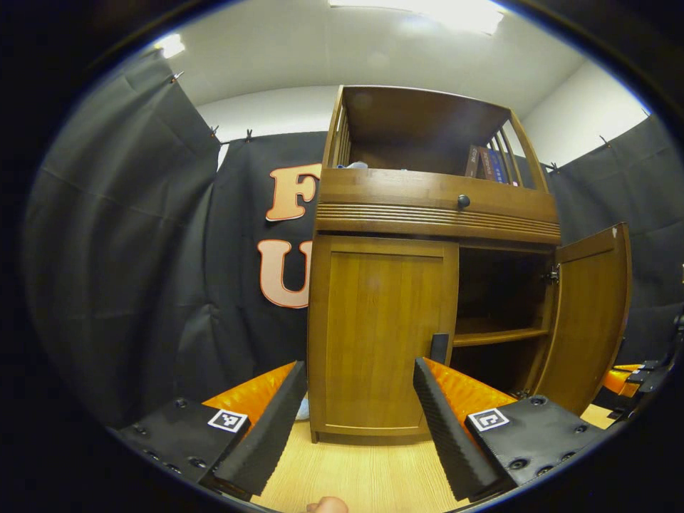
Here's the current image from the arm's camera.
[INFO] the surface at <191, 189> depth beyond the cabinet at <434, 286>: 41.8 centimeters
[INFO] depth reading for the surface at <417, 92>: 53.0 centimeters
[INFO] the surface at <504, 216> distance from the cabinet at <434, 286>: 22.7 centimeters
